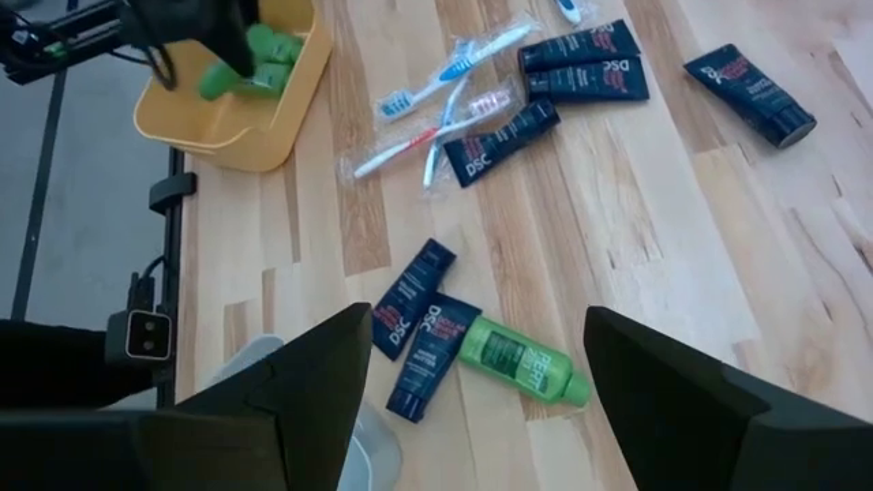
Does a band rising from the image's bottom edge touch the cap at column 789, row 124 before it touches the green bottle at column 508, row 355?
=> No
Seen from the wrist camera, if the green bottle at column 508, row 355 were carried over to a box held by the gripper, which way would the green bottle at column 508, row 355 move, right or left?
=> Left
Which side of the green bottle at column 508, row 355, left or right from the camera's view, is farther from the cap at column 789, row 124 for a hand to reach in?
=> Left
